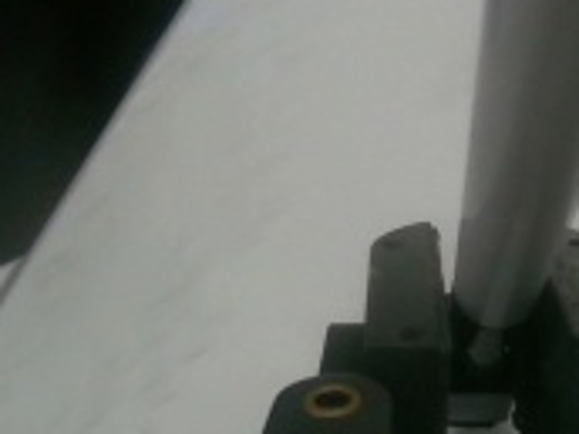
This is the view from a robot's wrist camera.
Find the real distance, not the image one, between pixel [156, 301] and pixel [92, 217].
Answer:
~4.9 centimetres
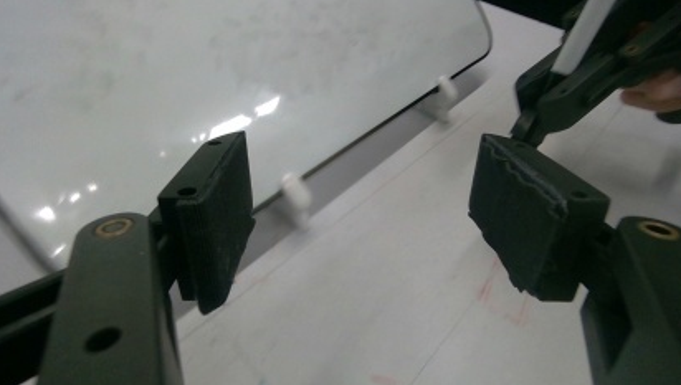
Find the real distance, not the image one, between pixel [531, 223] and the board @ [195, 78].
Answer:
~17.6 centimetres
